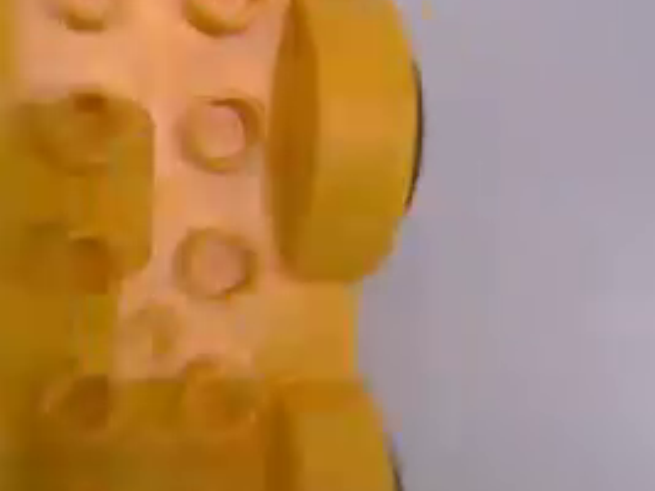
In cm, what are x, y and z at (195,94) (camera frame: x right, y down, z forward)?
(-1.6, -1.8, 11.3)

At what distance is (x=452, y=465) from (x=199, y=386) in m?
0.053

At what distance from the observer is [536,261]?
0.153 m

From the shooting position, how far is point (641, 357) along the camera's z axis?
0.525 ft

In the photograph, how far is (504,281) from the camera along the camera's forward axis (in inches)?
5.97

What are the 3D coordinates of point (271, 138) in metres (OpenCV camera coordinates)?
(-0.007, -0.013, 0.116)

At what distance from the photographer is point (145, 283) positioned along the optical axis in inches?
4.45

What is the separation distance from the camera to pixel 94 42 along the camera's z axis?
0.359 feet

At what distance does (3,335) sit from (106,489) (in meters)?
0.022

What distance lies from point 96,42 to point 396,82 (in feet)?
0.113

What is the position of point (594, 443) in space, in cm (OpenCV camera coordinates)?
(4.2, 3.1, 15.8)

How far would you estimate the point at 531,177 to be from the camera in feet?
0.498

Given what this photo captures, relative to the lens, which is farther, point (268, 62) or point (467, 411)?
point (467, 411)

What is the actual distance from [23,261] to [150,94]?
0.081 ft

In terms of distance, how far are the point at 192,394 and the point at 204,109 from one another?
34mm

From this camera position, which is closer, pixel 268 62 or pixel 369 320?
pixel 268 62

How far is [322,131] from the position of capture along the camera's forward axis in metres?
0.108

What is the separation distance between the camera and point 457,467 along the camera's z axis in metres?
0.151

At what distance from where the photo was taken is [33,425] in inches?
4.23

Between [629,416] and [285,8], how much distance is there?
0.289 ft
